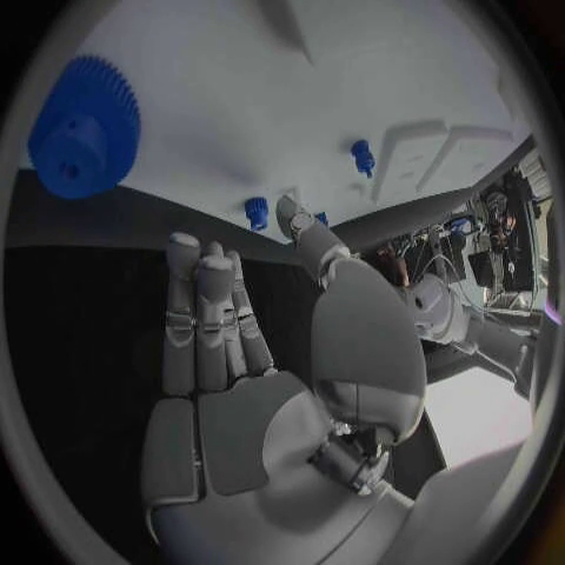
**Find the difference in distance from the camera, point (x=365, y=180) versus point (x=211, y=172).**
0.045 m.

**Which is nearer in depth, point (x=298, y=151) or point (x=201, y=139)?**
Point (x=201, y=139).

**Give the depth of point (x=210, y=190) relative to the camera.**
0.109 m.

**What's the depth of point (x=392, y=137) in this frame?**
0.078 m.

